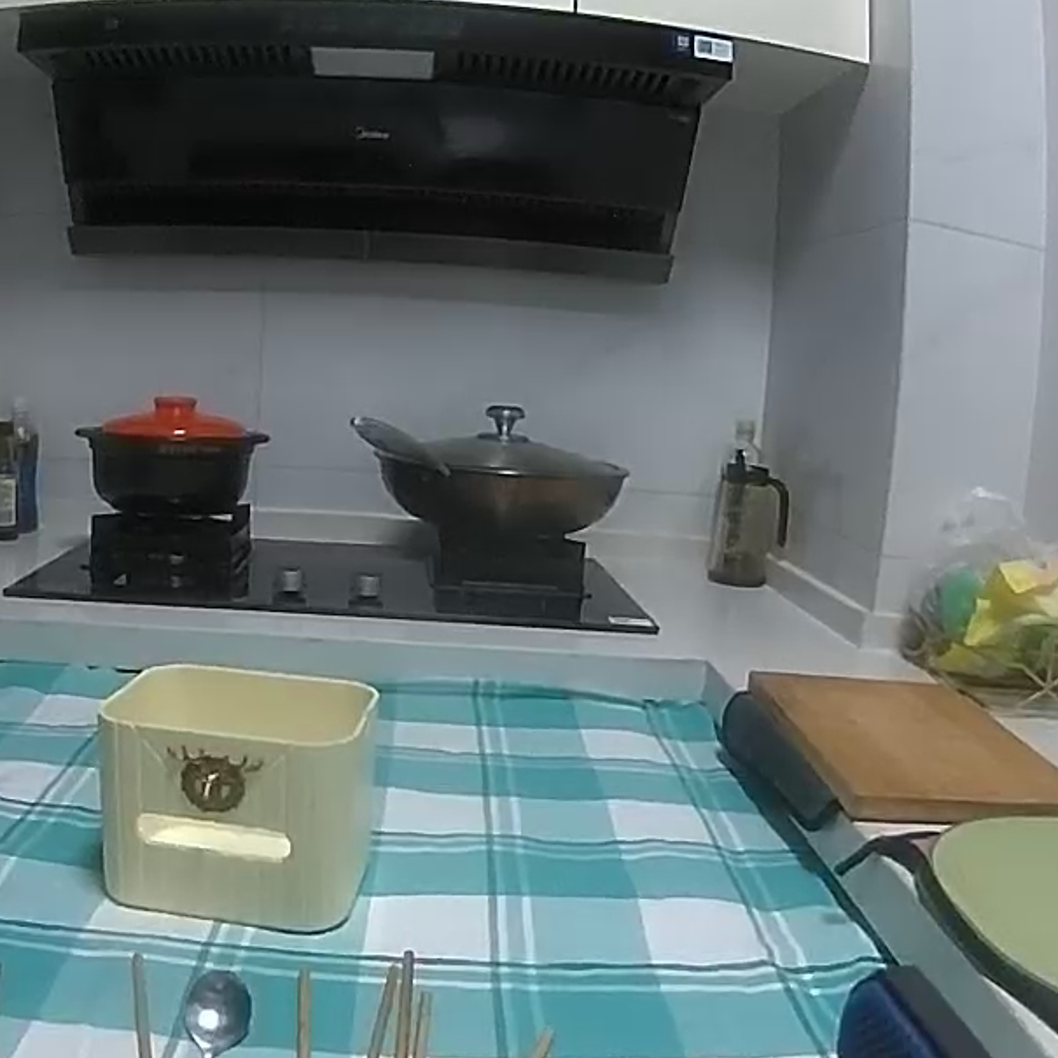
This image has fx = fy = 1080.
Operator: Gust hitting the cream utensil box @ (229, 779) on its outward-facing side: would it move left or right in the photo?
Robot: right
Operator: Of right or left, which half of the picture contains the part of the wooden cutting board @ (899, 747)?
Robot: right
